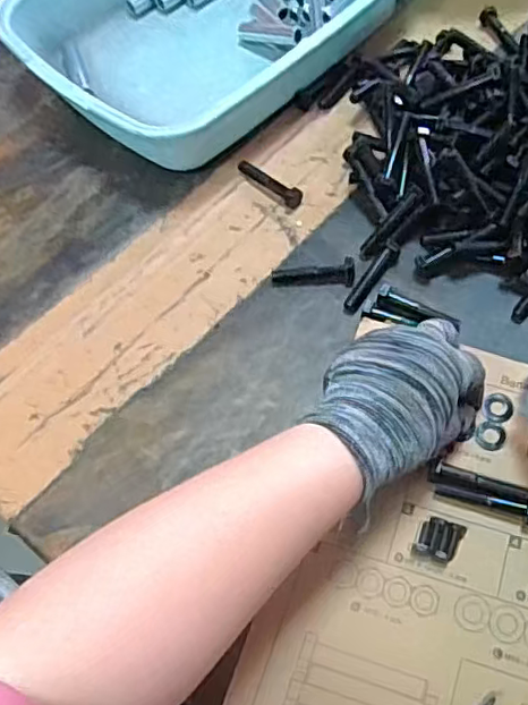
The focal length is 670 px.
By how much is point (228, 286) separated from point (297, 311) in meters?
0.057

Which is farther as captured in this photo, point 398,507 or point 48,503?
point 48,503

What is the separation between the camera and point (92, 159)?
1.939 ft

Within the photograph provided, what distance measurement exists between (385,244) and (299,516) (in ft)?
0.817

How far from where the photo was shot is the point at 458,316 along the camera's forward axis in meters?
0.469

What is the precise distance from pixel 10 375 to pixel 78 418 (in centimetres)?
6.5

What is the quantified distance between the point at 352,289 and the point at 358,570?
204 millimetres

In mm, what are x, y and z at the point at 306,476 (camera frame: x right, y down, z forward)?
(20, 59, 310)

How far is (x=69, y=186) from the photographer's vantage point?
0.581 m

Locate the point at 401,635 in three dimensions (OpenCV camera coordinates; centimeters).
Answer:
(7.6, 15.8, 35.4)

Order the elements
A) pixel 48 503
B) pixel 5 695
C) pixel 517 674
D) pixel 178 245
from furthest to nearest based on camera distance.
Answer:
pixel 178 245, pixel 48 503, pixel 517 674, pixel 5 695

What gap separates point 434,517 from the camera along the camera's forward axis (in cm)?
37.7

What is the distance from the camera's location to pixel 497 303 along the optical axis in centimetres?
46.8

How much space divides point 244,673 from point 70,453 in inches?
7.39

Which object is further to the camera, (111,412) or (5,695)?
(111,412)

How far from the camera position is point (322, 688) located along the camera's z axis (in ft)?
1.135

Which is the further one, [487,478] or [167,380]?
[167,380]

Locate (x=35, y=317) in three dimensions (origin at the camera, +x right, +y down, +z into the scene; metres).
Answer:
(-0.166, -0.023, 0.518)

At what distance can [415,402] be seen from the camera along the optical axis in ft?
1.107

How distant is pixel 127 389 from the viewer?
1.557ft

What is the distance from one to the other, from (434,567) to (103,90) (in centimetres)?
49.2

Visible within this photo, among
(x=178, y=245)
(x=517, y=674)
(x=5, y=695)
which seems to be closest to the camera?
(x=5, y=695)

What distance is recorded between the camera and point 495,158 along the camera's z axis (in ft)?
1.566
